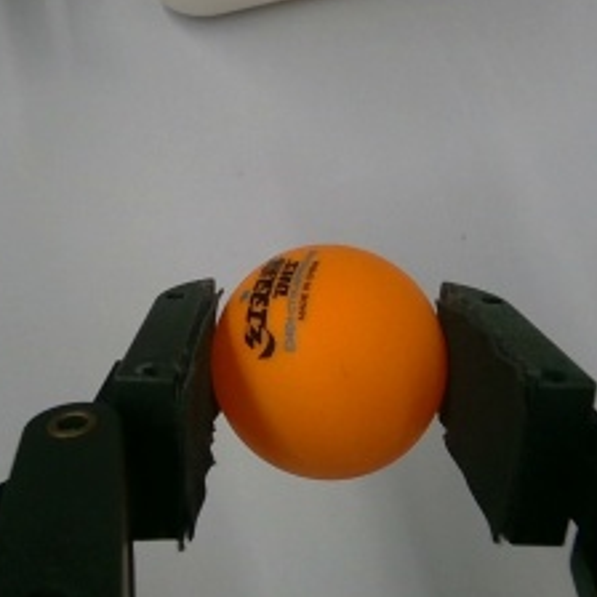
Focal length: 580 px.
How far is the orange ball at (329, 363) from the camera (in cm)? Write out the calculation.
True size ≈ 3.5 cm
Edge pixels: (329, 246), (329, 478)
Size in pixels = 478 - 246 = 232 px
Depth = focal length * true size / size in pixels = 580 * 3.5 / 232 = 8.8 cm
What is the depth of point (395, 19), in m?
0.299
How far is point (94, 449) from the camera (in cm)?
6.4
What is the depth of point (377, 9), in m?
0.302
